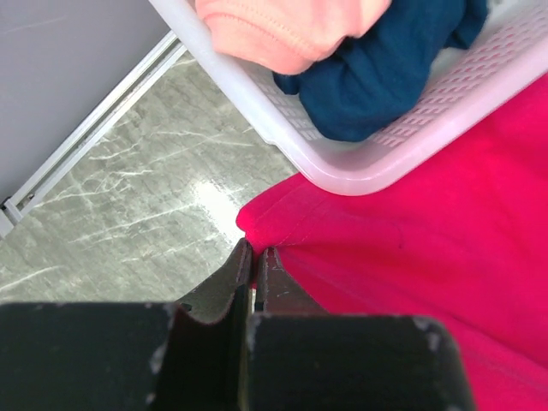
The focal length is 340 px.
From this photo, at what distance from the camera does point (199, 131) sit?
12.30 inches

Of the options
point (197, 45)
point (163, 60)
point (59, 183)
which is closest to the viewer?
point (197, 45)

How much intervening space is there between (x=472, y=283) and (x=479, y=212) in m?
0.05

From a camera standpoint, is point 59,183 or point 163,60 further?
point 59,183

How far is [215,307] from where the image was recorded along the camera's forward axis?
0.08 meters

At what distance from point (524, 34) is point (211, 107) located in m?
0.23

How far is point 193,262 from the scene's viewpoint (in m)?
0.33

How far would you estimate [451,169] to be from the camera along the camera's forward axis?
23.6 cm

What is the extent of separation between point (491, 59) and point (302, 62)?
0.389 ft

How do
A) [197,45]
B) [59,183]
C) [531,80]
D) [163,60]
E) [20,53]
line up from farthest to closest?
[59,183] > [163,60] > [20,53] > [197,45] > [531,80]

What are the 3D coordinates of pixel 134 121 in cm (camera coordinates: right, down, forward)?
(-13.4, -8.4, 32.3)

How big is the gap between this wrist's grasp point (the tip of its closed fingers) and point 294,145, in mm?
72

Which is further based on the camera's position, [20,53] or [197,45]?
[20,53]

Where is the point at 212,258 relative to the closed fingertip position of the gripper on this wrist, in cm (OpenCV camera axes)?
(-5.2, 3.1, 17.3)

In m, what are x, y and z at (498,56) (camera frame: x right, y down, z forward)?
(0.136, -0.091, 0.200)

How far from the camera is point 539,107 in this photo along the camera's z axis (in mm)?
223

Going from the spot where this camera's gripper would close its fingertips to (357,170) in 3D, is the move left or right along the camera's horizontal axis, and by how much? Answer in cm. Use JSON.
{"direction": "right", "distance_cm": 5.4}

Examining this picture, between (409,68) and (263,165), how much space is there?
14.2 cm

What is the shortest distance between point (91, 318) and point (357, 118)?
216mm

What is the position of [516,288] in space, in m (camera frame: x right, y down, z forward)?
(0.164, 0.054, 0.223)

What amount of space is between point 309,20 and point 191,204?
199 millimetres

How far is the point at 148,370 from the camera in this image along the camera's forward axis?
0.03 meters

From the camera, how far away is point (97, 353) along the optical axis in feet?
0.10

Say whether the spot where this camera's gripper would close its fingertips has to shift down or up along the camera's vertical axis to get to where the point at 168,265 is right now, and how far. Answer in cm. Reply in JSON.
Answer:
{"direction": "down", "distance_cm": 4.0}

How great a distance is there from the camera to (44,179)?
36.7 centimetres

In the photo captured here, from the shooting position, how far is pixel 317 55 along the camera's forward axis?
0.609ft

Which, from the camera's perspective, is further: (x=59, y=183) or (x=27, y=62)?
(x=59, y=183)
